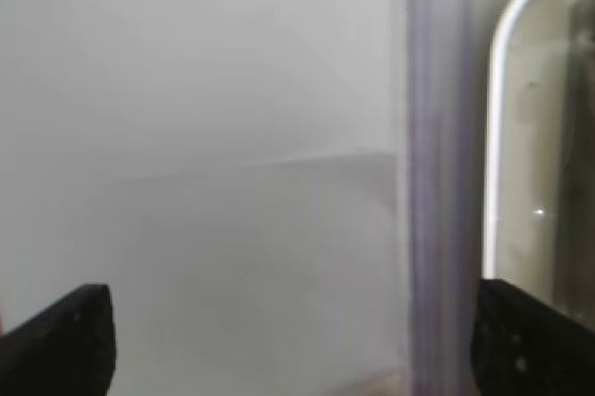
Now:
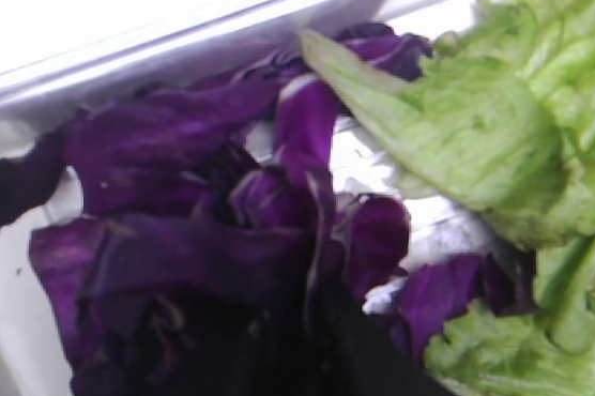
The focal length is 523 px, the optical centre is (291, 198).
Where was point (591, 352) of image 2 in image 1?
out of view
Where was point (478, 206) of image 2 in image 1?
out of view
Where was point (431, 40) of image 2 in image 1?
out of view
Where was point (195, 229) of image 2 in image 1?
out of view
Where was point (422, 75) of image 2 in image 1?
out of view
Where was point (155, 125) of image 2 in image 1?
out of view
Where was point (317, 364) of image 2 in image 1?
on the gripper
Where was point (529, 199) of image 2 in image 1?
out of view
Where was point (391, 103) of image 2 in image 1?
out of view
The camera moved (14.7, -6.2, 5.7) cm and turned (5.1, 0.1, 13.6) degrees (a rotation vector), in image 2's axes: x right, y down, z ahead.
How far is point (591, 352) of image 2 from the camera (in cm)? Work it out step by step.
Same point in image 1: out of view, so can't triangulate
Depth ≈ 13.2 cm
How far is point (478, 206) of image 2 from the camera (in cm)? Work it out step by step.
Same point in image 1: out of view, so can't triangulate
Depth ≈ 12.6 cm
